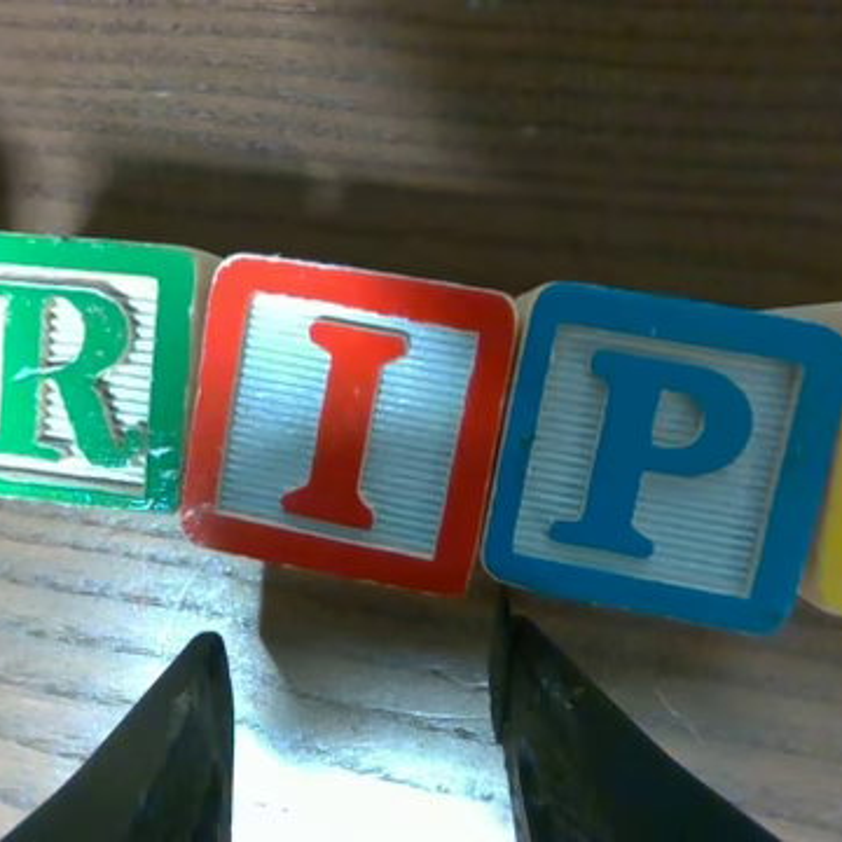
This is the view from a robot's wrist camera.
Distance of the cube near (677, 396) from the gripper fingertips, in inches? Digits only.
2.1
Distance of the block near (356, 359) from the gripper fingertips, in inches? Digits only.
1.8
